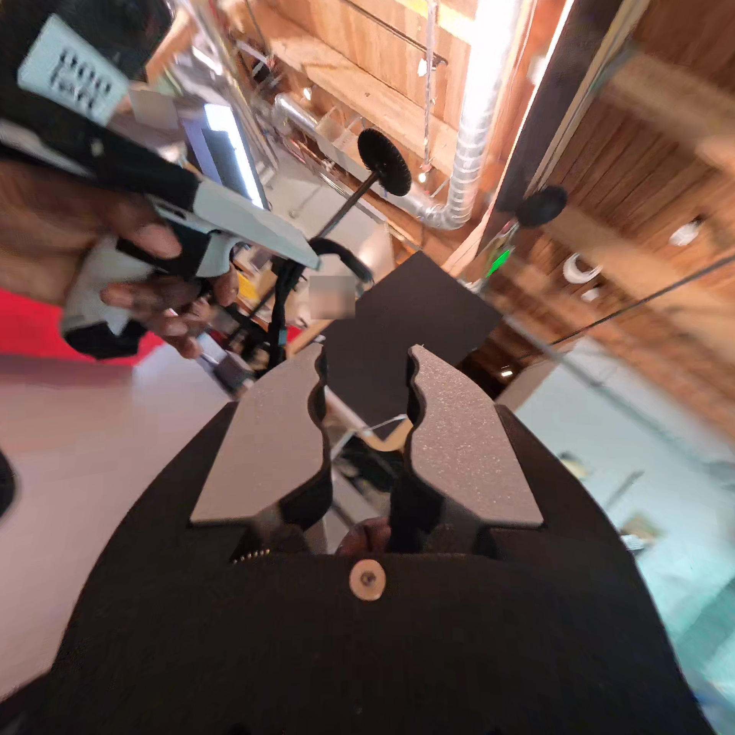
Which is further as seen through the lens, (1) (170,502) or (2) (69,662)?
(1) (170,502)

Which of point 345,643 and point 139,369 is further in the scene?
point 139,369

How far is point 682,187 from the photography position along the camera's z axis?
2.252 m

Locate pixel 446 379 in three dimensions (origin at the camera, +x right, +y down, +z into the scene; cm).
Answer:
(2.7, 0.4, 10.5)

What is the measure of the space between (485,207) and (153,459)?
13.119 ft

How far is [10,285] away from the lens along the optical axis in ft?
0.522

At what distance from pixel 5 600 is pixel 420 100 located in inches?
173.71

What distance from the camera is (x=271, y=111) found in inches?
180.26

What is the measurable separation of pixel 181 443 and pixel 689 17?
3.012 metres

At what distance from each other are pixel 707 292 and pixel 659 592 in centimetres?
390.1

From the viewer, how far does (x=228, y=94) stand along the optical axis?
4.407 m

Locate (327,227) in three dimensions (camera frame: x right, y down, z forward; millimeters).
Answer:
(-234, -830, 1824)

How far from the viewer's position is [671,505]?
412.0 centimetres

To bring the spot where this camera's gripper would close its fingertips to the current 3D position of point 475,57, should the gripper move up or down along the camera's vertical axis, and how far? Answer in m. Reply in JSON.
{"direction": "up", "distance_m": 1.727}

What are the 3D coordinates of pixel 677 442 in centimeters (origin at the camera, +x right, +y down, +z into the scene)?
(391.3, 95.0, 389.4)

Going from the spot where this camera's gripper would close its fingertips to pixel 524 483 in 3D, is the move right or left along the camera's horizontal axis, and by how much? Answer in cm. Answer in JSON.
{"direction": "right", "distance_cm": 3.6}

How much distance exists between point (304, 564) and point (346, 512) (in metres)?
0.671

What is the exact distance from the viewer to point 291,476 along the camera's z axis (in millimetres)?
71

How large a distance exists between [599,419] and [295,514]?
552.2cm

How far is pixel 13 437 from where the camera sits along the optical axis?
0.907 ft

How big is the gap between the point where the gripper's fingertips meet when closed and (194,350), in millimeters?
121

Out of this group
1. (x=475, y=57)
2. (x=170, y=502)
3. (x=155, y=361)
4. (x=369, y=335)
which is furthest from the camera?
(x=475, y=57)

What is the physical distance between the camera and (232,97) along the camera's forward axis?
4358mm

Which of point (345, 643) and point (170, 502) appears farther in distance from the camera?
point (170, 502)

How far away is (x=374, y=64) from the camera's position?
340.7 cm

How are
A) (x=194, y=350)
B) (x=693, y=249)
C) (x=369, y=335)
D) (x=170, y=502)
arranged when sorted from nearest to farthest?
(x=170, y=502) → (x=194, y=350) → (x=369, y=335) → (x=693, y=249)

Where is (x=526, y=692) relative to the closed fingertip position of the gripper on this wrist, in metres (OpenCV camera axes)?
(0.021, 0.050, -0.105)
